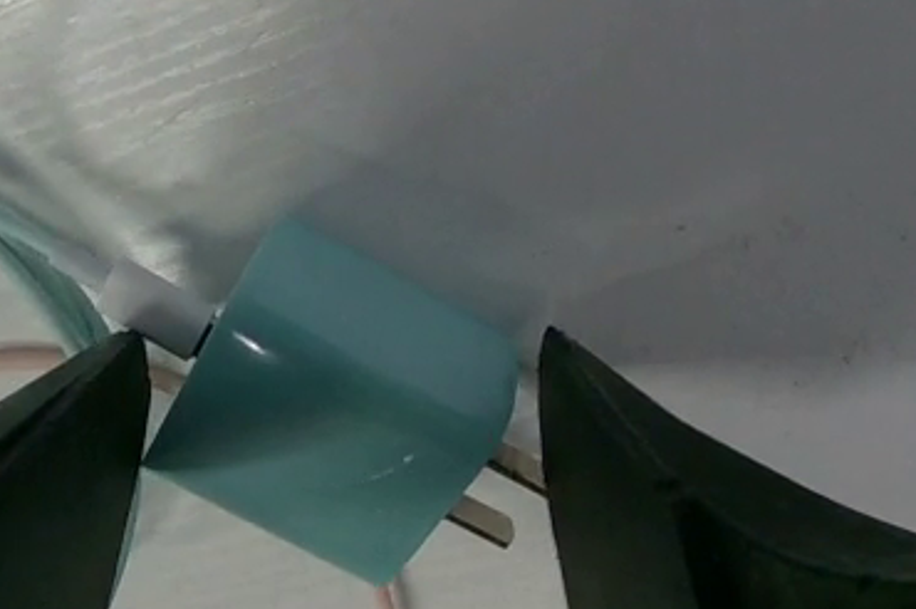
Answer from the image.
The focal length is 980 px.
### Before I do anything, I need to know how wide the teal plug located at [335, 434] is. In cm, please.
4.0

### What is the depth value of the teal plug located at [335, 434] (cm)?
13.1

